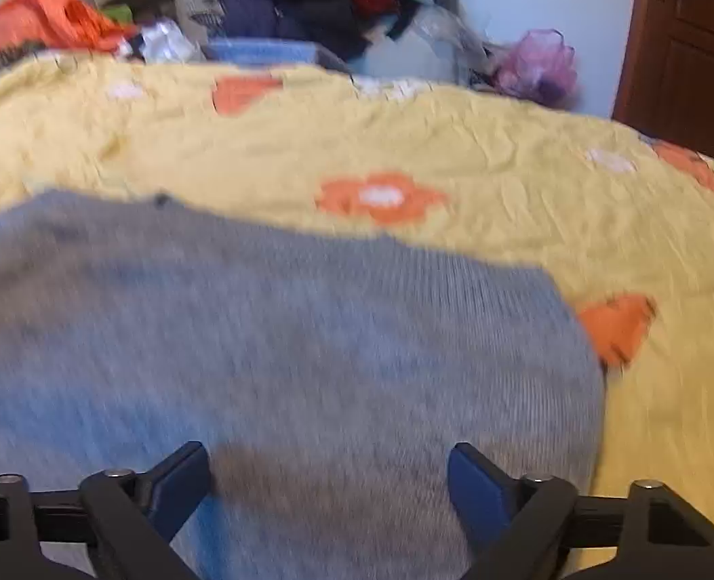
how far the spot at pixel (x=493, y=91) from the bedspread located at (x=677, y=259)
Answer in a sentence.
The spot at pixel (x=493, y=91) and the bedspread located at (x=677, y=259) sit about 1695 mm from each other.
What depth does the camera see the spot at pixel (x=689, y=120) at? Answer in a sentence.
The spot at pixel (x=689, y=120) has a depth from the camera of 1829 mm.
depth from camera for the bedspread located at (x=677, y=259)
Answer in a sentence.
The bedspread located at (x=677, y=259) lies at roughly 336 mm from the camera.
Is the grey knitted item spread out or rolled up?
Spread out
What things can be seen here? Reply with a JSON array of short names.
["grey knitted garment", "yellow bedspread with orange flowers", "pink plastic bag", "blue container", "orange cloth", "brown door", "gripper fingers"]
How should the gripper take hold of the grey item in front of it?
Pinch an edge and lift gently
